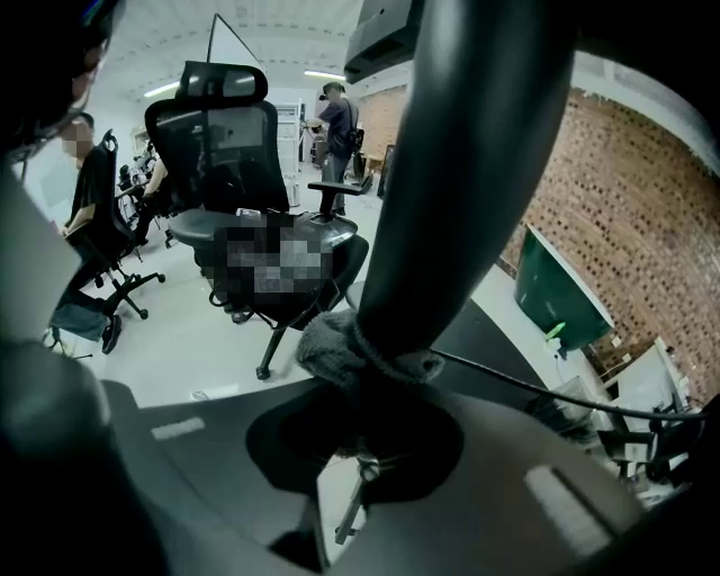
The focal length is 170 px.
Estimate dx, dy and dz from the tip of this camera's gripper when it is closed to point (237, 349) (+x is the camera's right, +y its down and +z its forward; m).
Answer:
(-0.627, 0.260, 0.632)

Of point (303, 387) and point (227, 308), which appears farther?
point (227, 308)

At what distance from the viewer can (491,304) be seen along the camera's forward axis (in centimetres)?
137.6

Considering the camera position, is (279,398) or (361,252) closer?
(279,398)

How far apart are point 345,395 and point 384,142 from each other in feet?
15.456

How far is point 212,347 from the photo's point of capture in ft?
2.319

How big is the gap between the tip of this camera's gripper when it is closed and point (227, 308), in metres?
0.470

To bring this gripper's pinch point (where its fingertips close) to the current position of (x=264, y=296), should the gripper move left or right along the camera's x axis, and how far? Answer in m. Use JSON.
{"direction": "left", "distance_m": 0.227}

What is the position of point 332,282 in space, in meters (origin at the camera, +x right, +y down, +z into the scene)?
(-0.073, -0.015, 0.429)

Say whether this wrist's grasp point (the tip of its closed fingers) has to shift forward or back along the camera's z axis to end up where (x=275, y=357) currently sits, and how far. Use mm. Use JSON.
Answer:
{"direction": "forward", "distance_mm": 635}

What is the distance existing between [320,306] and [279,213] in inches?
15.50

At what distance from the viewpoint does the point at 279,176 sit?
0.621 metres

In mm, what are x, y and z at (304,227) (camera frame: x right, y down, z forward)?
(-174, -187, 491)

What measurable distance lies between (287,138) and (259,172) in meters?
4.257

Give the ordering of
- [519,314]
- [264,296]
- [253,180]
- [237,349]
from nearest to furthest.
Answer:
[264,296] → [253,180] → [237,349] → [519,314]

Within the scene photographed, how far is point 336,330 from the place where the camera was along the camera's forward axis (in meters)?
0.104

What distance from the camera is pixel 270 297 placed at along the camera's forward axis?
386 millimetres

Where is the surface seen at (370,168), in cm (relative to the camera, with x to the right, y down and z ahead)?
(23.3, -289.3, 358.1)

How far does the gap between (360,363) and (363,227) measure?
219.3 cm

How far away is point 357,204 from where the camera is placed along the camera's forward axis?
2798 millimetres

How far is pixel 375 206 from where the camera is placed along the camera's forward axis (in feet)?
9.277

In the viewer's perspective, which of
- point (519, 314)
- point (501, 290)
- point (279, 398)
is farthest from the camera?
point (501, 290)

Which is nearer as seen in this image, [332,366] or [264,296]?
[332,366]

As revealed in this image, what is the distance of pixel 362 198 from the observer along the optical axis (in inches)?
121.88

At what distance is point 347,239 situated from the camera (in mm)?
547

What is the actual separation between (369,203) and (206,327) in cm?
302.1

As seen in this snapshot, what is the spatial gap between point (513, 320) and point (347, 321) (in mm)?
1849
